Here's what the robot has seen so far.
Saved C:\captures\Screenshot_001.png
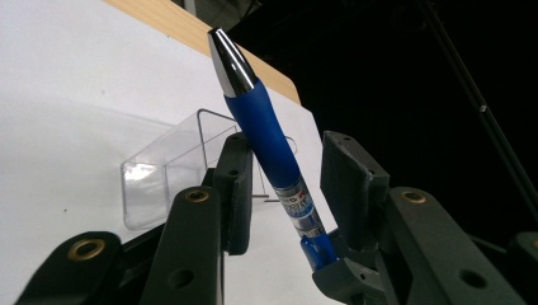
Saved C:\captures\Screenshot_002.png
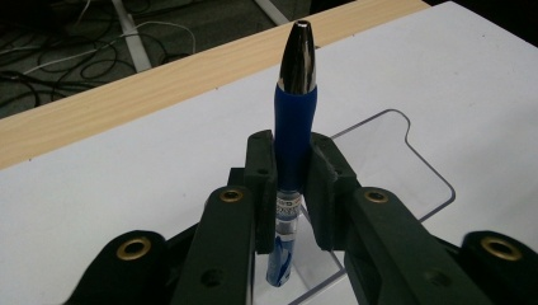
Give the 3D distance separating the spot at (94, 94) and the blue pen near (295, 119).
The spot at (94, 94) and the blue pen near (295, 119) are 34.7 cm apart.
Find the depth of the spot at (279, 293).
The spot at (279, 293) appears at a camera distance of 20.3 cm.
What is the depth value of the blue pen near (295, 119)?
The depth of the blue pen near (295, 119) is 9.2 cm.
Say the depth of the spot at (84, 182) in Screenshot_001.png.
The camera sees the spot at (84, 182) in Screenshot_001.png at a depth of 20.8 cm.
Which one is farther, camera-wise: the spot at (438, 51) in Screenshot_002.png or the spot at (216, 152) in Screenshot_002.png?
Measured from the camera, the farther of the spot at (438, 51) in Screenshot_002.png and the spot at (216, 152) in Screenshot_002.png is the spot at (438, 51) in Screenshot_002.png.
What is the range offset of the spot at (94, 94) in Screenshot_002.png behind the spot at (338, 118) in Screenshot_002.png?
Along the optical axis, the spot at (94, 94) in Screenshot_002.png is offset behind the spot at (338, 118) in Screenshot_002.png by 5.0 cm.
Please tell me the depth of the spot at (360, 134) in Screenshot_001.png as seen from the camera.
Along the camera's viewing axis, the spot at (360, 134) in Screenshot_001.png is 110.9 cm out.
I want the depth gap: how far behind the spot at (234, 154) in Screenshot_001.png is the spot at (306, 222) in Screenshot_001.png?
The camera's distance to the spot at (306, 222) in Screenshot_001.png is greater than its distance to the spot at (234, 154) in Screenshot_001.png by 3.2 cm.
